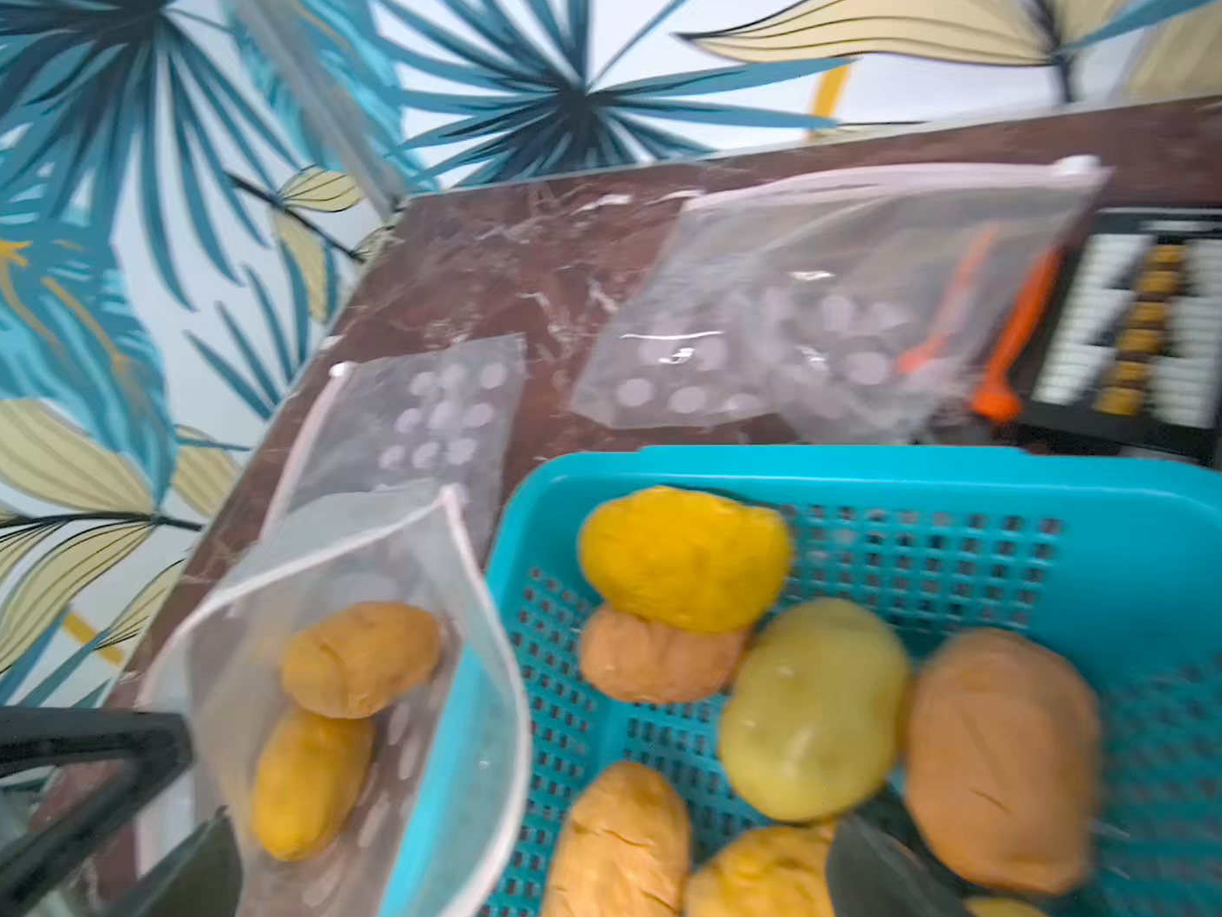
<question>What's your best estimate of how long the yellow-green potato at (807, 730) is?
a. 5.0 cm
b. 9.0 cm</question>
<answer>b</answer>
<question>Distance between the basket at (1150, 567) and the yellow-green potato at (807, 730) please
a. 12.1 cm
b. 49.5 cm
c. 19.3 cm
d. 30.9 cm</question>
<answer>a</answer>
